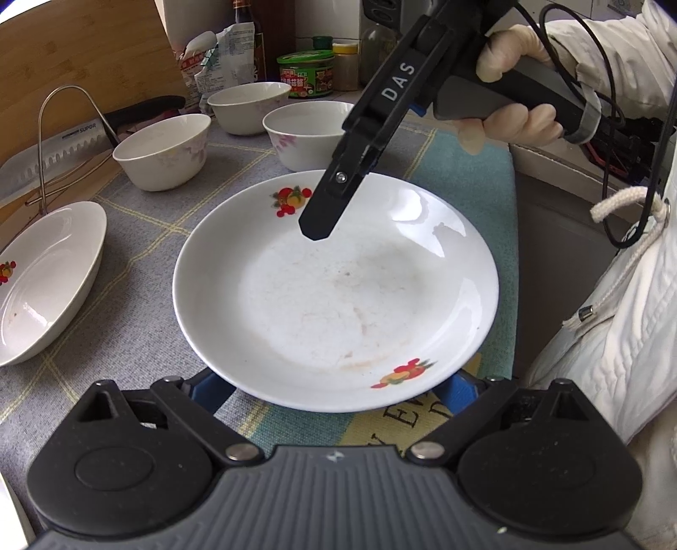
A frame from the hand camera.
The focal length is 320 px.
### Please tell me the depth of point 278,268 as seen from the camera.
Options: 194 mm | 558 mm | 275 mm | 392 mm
194 mm

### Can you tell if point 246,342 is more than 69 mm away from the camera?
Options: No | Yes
Yes

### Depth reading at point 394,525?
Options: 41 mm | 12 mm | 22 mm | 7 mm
41 mm

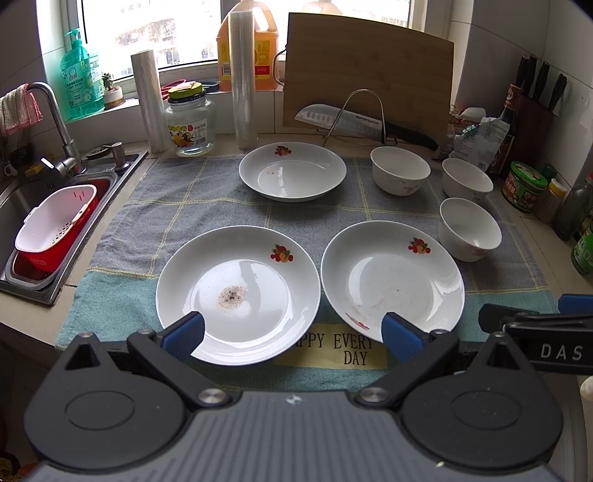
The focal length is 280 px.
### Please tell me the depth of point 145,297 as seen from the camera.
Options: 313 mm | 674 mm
313 mm

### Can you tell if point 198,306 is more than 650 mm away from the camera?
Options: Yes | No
No

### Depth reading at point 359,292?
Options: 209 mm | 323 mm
323 mm

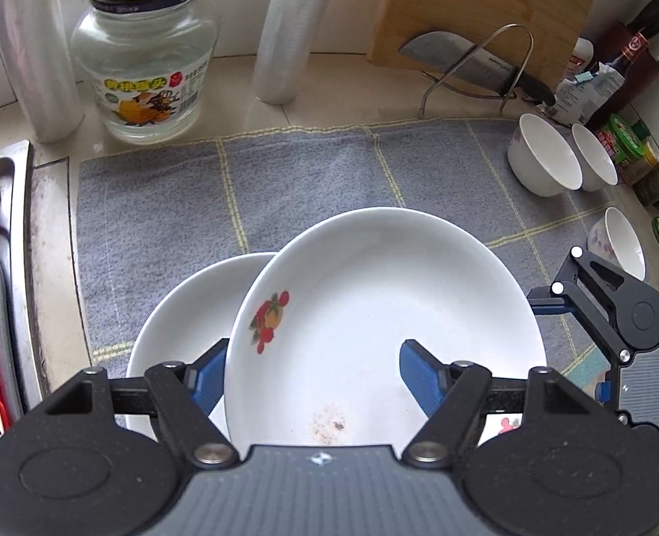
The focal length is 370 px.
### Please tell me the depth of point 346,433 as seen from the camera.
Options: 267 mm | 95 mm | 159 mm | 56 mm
159 mm

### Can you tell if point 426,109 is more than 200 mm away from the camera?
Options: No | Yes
Yes

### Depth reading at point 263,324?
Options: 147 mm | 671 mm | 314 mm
147 mm

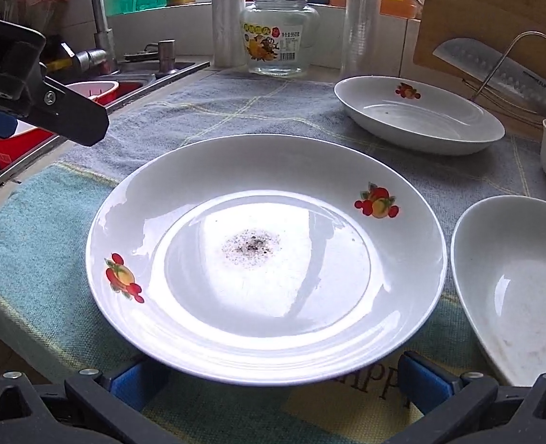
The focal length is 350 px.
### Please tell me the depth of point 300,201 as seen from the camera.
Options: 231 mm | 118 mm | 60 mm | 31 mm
231 mm

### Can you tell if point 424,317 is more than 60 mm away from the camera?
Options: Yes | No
Yes

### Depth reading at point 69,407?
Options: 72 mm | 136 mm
72 mm

